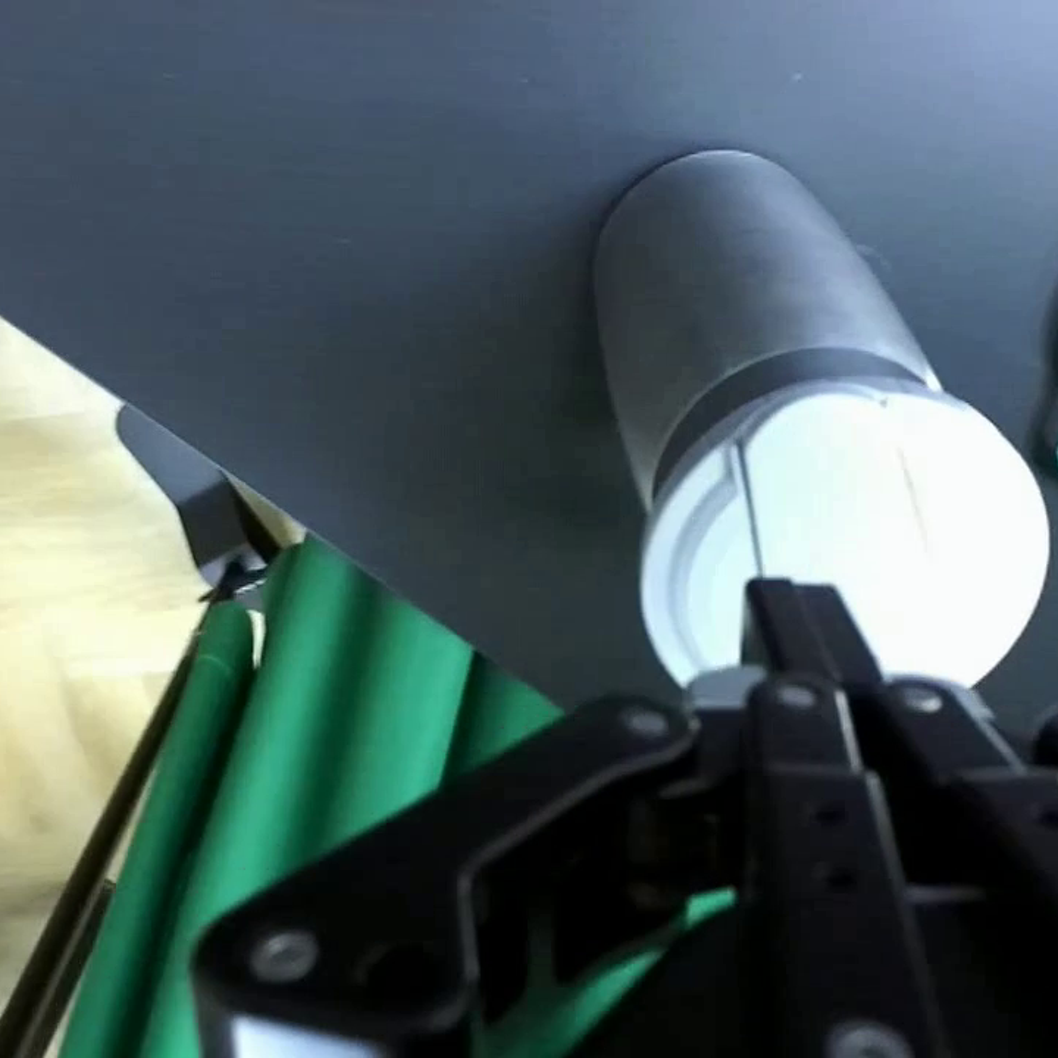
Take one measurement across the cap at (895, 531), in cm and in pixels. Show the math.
Real span: about 8.2 cm
Edges: (648, 530), (1047, 532)
Span in pixels = sqrt((1047 - 648)^2 + (532 - 530)^2) = 399 px
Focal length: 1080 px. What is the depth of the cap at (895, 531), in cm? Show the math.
Depth = focal length * real span / span in pixels = 1080 * 8.2 / 399 = 22.2 cm
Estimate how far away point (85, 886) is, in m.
0.843
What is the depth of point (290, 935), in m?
0.087
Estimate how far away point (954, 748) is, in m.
0.117
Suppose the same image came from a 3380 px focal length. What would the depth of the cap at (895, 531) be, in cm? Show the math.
Depth = focal length * real span / span in pixels = 3380 * 8.2 / 399 = 69.5 cm
